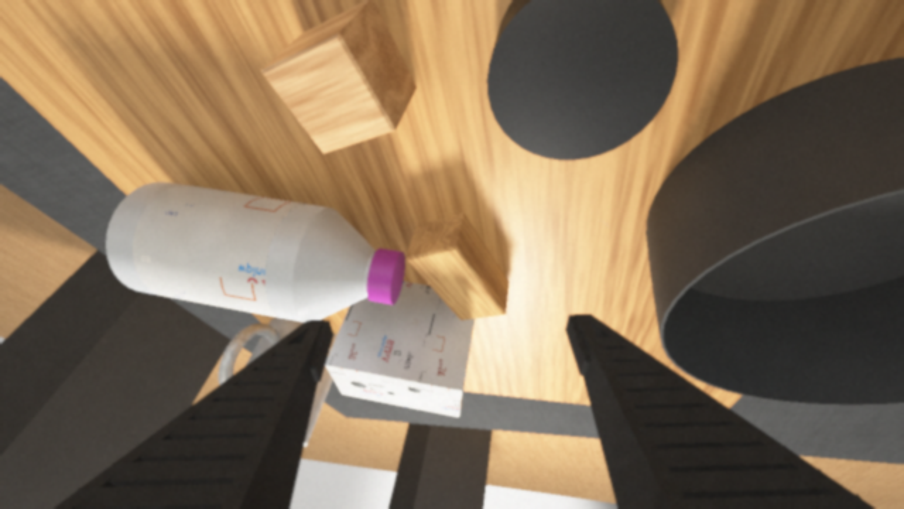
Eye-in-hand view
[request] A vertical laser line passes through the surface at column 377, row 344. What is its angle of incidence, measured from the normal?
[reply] Approx. 90°.
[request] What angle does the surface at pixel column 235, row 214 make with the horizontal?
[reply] Approx. 90°.
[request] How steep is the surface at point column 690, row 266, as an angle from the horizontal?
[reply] Approx. 89°.
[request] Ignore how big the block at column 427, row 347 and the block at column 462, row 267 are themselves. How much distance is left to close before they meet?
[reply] Approx. 0.5 centimeters.
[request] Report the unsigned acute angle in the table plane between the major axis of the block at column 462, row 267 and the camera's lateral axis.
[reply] Approx. 61°.
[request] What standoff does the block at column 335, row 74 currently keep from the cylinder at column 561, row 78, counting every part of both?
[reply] Approx. 3.4 centimeters.
